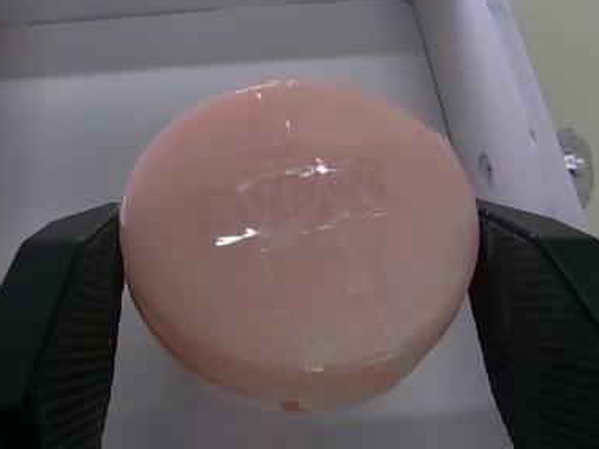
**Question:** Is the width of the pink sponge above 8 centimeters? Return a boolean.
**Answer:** False

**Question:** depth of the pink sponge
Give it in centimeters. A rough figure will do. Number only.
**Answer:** 9

